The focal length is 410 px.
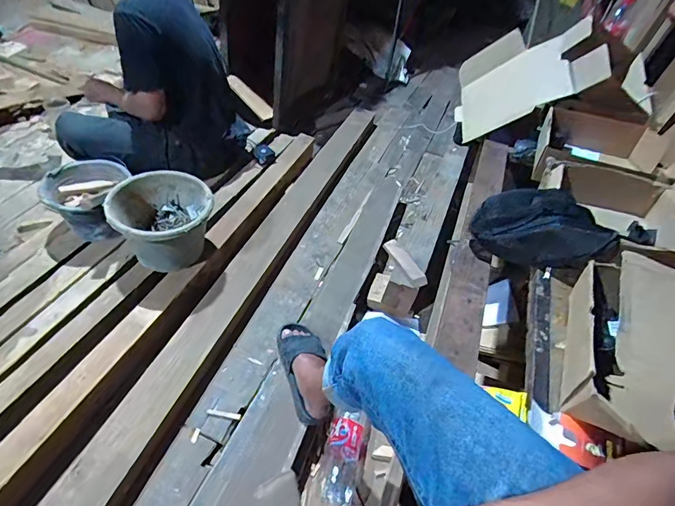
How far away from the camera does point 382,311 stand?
4.343 ft

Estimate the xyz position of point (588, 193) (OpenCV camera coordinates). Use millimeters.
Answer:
(598, -143, 979)

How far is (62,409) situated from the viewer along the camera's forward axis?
974 mm

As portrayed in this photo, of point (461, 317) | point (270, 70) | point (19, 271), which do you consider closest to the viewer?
point (461, 317)

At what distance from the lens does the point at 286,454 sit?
0.920 m

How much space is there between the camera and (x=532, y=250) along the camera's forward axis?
863mm

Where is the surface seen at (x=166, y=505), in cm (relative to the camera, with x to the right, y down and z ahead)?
(-38.1, 56.1, 91.4)

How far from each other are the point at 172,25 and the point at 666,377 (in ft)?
4.572

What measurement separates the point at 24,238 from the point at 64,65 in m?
1.354

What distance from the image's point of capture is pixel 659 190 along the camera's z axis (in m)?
0.937

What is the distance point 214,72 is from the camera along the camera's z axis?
1378 millimetres

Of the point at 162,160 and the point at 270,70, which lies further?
the point at 270,70

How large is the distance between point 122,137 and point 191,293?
1.814ft

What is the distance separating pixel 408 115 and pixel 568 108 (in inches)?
48.08

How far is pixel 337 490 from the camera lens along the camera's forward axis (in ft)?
3.081

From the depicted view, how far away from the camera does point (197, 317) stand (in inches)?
47.39

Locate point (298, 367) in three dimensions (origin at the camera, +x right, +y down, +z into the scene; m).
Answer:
(-0.094, 0.280, 1.001)

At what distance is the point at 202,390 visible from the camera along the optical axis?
3.590 feet

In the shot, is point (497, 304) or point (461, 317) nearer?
point (461, 317)

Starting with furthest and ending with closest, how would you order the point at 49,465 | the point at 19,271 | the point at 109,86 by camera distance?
1. the point at 109,86
2. the point at 19,271
3. the point at 49,465

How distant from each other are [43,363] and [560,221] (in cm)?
122.0

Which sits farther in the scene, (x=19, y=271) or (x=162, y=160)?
(x=162, y=160)

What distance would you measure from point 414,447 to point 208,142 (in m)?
1.252
